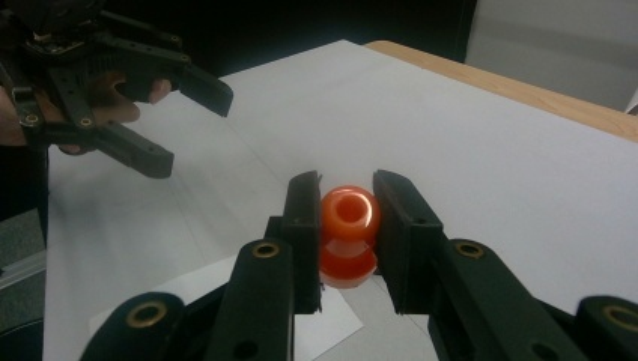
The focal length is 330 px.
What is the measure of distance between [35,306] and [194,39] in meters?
0.963

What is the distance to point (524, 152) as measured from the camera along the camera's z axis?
317 millimetres

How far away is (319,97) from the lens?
445 millimetres

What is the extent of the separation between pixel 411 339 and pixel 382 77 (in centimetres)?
37.5

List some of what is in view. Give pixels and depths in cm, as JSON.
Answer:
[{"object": "small orange knob", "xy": [346, 232], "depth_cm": 9.1}]

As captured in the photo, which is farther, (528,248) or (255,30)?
(255,30)

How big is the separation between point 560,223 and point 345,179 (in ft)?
0.570

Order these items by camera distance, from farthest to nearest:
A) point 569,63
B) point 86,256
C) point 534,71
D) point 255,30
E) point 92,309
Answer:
point 534,71 → point 569,63 → point 255,30 → point 86,256 → point 92,309

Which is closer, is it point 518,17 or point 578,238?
point 578,238

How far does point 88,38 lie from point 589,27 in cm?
165.7

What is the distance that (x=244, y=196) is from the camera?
0.995 feet

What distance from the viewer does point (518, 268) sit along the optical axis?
22.1 cm

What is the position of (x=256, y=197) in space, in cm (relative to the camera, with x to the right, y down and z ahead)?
(-5.7, 1.6, 30.0)

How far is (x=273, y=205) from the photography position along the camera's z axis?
0.953ft

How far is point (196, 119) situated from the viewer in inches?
16.65

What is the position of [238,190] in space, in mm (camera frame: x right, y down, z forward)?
(-76, 10, 311)

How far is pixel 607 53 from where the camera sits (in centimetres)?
125.0

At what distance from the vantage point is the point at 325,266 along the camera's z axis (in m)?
0.096
